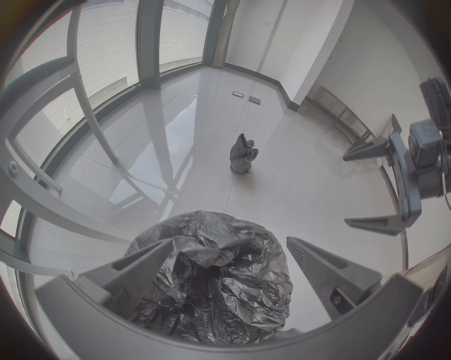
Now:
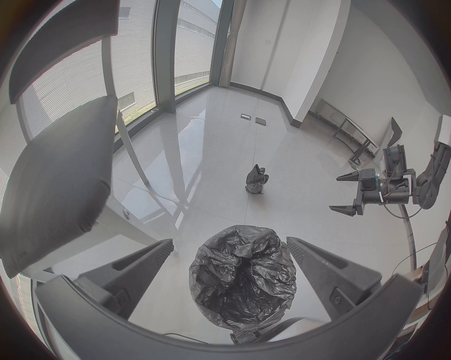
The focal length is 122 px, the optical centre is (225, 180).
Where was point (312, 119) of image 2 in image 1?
[311, 106]
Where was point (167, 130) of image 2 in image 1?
[151, 105]
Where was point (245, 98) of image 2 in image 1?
[240, 79]
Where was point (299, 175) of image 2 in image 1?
[296, 158]
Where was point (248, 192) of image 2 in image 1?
[233, 171]
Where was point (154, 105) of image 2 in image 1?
[137, 81]
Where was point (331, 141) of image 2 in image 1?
[329, 130]
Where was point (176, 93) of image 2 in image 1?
[162, 70]
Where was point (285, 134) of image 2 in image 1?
[281, 116]
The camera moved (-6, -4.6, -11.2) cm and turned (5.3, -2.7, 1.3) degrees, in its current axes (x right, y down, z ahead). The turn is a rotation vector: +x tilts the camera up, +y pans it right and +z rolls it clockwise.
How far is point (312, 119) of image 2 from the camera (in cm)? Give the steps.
Same point in image 1: (311, 106)
Lens distortion: too large to triangulate
Depth: about 189.7 cm
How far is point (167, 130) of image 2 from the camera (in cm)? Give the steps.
Same point in image 1: (151, 105)
Lens distortion: too large to triangulate
Depth: about 82.9 cm
